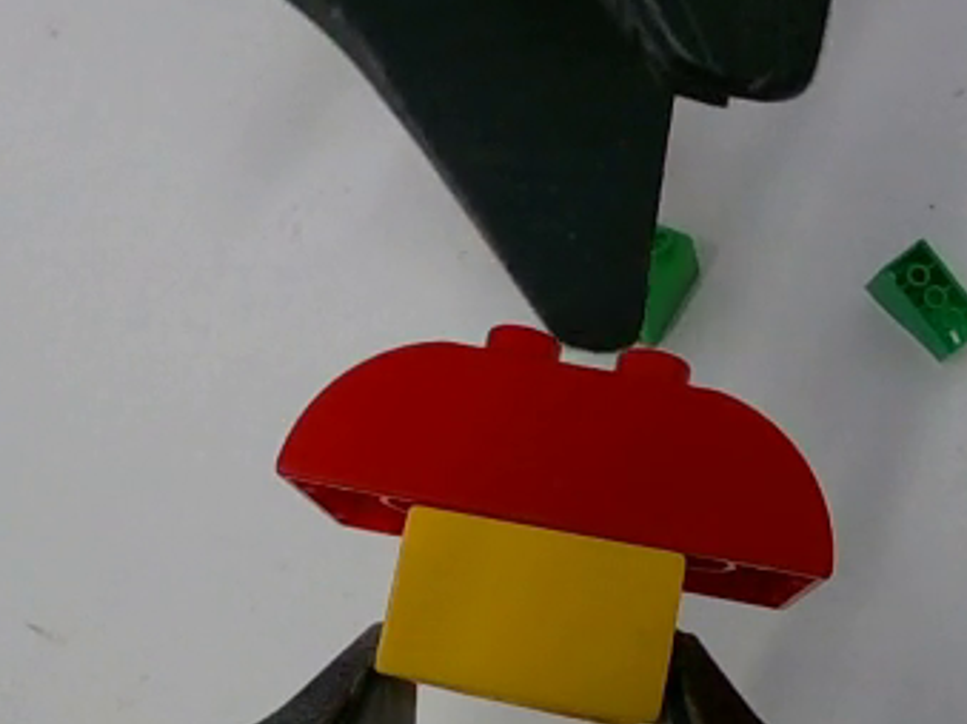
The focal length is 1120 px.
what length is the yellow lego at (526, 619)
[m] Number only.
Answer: 0.031
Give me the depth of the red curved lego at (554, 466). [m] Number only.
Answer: 0.124
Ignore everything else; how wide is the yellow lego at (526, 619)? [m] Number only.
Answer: 0.019
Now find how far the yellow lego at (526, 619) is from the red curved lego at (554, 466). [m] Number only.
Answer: 0.017
